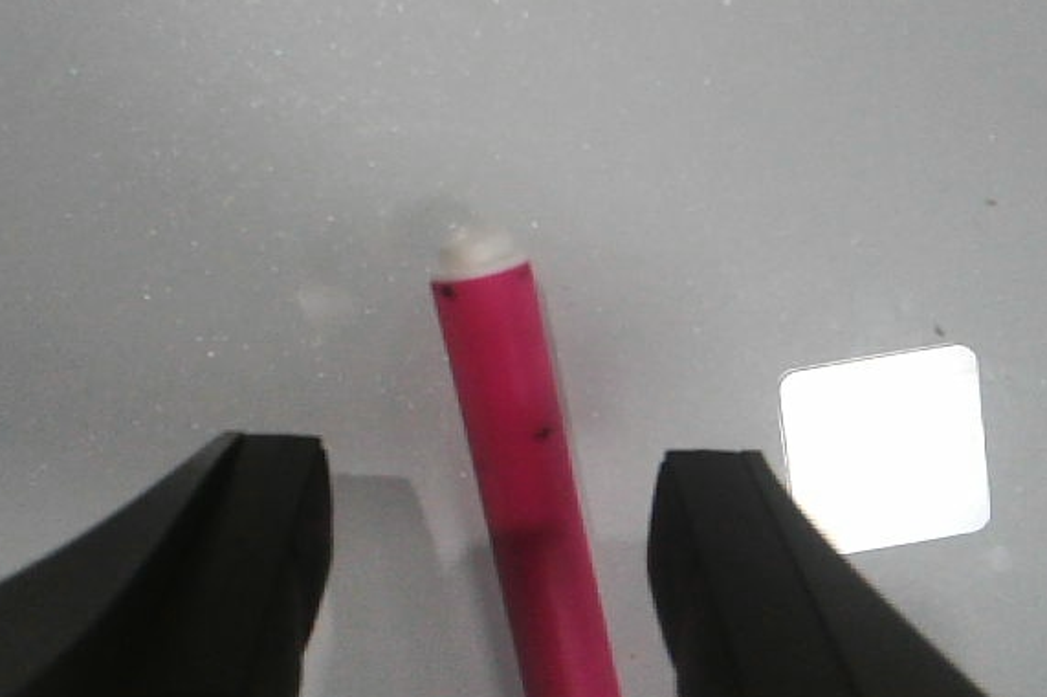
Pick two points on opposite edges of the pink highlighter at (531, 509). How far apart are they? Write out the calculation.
Real size ~ 1.4 cm
Edges: (487, 519), (578, 499)
Size in the image = sqrt((578 - 487)**2 + (519 - 499)**2) = 93 px
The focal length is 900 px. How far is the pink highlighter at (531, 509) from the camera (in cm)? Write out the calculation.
Distance = focal length * real size / size in the image = 900 * 1.4 / 93 = 13.5 cm
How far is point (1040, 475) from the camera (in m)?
0.149
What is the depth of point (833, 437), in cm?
14.8
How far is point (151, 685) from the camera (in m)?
0.075
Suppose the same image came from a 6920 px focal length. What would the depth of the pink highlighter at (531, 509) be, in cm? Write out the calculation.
Distance = focal length * real size / size in the image = 6920 * 1.4 / 93 = 104.2 cm
